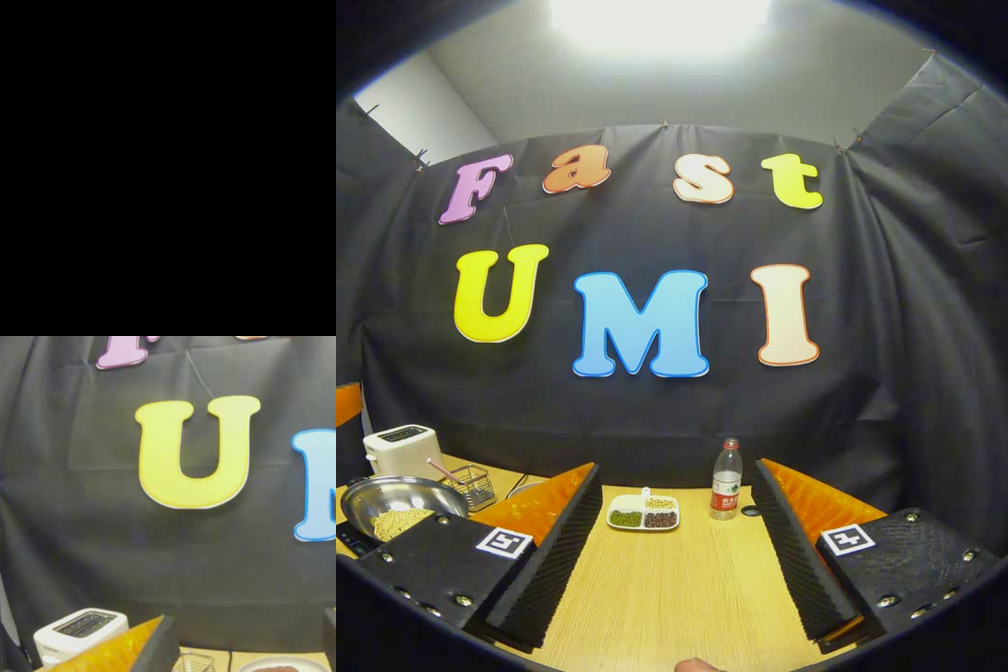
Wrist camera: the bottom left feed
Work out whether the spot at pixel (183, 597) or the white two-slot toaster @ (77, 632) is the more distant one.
The spot at pixel (183, 597) is further.
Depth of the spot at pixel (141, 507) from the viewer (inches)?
It's 33.9 in away.
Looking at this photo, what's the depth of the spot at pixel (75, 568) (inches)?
The camera is 36.7 in from the spot at pixel (75, 568).
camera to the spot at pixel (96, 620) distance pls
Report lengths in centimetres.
66.8 cm.
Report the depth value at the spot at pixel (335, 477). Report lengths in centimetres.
I'd estimate 70.0 cm.
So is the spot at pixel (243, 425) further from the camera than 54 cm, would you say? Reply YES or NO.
YES
